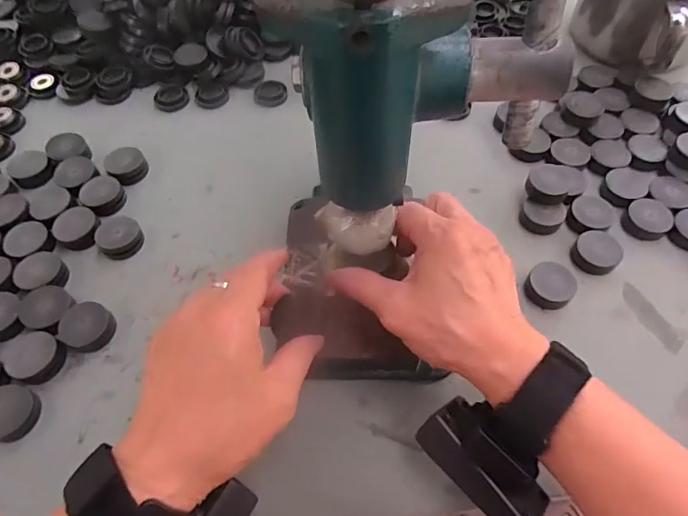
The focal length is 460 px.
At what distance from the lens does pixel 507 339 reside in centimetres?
22.9

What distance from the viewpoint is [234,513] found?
0.248 meters

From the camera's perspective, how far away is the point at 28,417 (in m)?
0.297

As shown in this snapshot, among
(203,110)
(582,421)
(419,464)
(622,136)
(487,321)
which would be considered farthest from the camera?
(203,110)

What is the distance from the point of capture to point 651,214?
366mm

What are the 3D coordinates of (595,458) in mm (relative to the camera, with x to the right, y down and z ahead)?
(110, 88, 203)

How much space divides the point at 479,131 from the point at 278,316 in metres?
0.273

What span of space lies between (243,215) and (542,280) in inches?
9.44

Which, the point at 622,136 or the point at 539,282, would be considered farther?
the point at 622,136

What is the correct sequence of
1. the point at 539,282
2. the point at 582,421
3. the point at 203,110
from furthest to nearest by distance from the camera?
the point at 203,110 > the point at 539,282 > the point at 582,421

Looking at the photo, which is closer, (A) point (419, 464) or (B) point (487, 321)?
(B) point (487, 321)

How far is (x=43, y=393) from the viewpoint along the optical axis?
12.12 inches

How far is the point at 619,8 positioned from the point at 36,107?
0.586 m

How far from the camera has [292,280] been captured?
31.1 centimetres

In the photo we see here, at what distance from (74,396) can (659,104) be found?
0.535 m

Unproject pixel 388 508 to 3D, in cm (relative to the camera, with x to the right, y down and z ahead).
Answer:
(2.6, 14.8, 27.3)

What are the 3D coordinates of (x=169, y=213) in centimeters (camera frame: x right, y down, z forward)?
(-14.7, -3.8, 38.8)

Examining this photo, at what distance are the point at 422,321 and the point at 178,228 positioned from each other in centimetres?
23.4

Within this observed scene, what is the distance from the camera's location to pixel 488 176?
0.404 m

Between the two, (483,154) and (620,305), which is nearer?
(620,305)

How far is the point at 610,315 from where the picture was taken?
1.096 ft

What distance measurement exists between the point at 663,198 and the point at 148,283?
413 millimetres

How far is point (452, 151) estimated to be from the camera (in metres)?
0.424
